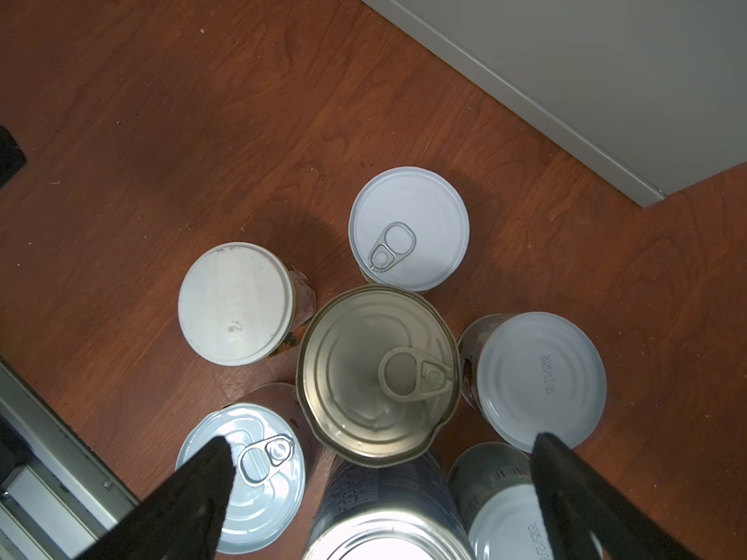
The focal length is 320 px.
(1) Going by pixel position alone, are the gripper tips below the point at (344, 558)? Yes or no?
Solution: No
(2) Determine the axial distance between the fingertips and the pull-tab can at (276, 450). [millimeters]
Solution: 59 millimeters
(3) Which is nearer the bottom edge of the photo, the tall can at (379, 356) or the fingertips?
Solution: The fingertips
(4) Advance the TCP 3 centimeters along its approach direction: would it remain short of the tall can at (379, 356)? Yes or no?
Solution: Yes
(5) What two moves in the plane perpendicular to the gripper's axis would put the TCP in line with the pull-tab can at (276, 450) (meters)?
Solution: Left: 0.058 meters, down: 0.080 meters
